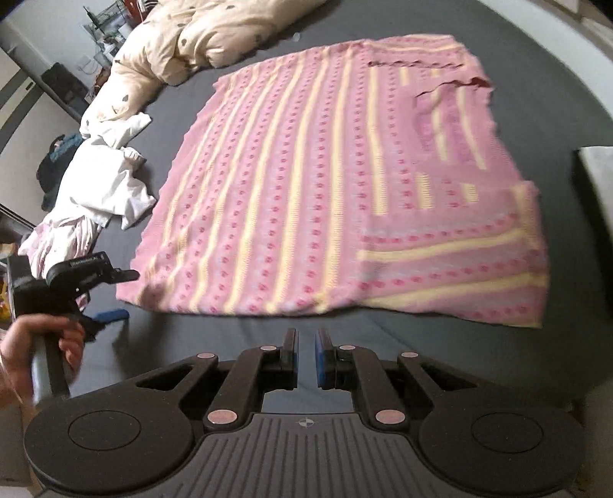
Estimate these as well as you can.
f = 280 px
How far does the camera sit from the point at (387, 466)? roughly 4.2 centimeters
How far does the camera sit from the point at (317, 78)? roughly 43.1 centimeters
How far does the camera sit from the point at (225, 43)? roughly 50.2 centimeters
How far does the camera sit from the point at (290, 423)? roughly 5.5 centimeters
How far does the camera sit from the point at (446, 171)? roughly 29.4 centimeters
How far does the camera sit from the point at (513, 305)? roughly 21.9 centimeters
